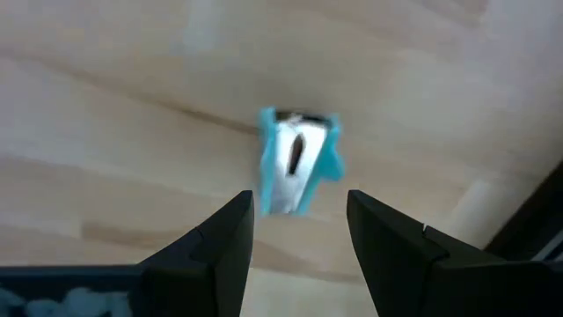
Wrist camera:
### I'm trying to figure out how much farther back the point at (420, 200) is than the point at (222, 92). Any idea (metres)? Answer in JSON.
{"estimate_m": 0.032}

### Looking at this photo, what's the depth of the small teal staple remover located at (296, 162) (metres)? Answer in JSON.
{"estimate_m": 0.117}

### Along the viewing direction, how far away is the point at (250, 40) (metres)? Answer in JSON.
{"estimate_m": 0.105}

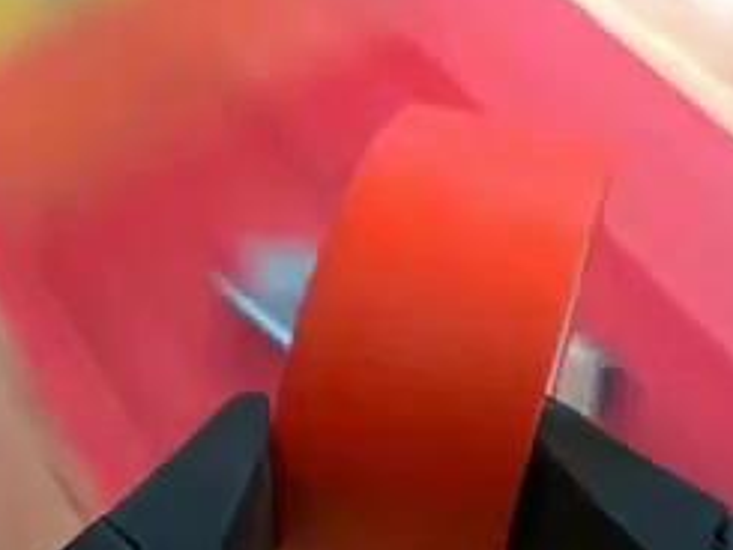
### I'm trying to figure out how much farther back the point at (551, 61) is than the red tape roll located at (423, 348). Any idea (metres)? Answer in JSON.
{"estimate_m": 0.260}

### Looking at this photo, what's the depth of the point at (480, 258) (metres)? Answer in JSON.
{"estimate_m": 0.094}

### Along the viewing direction, how far away is the point at (689, 76) (metres)? Answer in JSON.
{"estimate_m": 0.350}

